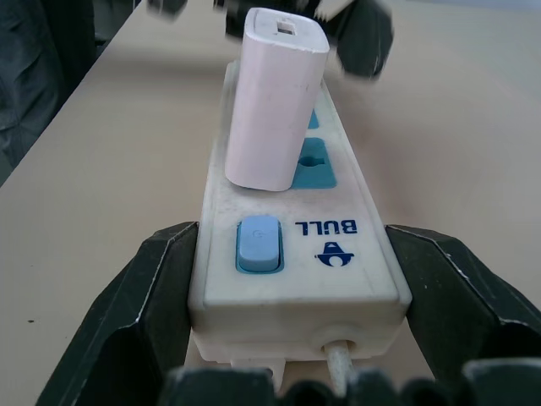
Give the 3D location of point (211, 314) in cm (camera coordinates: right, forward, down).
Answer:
(-1.3, 7.8, 2.6)

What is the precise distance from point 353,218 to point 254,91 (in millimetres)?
46

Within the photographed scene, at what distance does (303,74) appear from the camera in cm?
8.4

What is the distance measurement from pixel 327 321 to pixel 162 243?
4.4cm

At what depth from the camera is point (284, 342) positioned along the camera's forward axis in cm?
8.5

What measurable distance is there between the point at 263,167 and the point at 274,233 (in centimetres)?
2.2

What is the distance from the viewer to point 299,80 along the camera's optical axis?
0.084 m

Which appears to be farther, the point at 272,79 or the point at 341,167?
the point at 341,167

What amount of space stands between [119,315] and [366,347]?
0.063 metres

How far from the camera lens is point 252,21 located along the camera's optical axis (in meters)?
0.091

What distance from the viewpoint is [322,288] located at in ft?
0.266

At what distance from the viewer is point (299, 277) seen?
83 mm

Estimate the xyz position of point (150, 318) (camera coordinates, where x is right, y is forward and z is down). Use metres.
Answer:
(-0.021, 0.060, 0.021)

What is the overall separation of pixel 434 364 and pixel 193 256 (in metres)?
0.063

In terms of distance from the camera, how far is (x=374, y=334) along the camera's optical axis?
85mm

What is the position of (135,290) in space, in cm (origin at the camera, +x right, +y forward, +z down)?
(-2.5, 6.4, 1.7)

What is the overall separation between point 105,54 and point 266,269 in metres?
0.267

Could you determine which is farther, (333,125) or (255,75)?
(333,125)

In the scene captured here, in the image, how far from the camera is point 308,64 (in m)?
0.083

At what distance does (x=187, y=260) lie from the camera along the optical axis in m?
0.086

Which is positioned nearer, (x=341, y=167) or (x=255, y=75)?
(x=255, y=75)
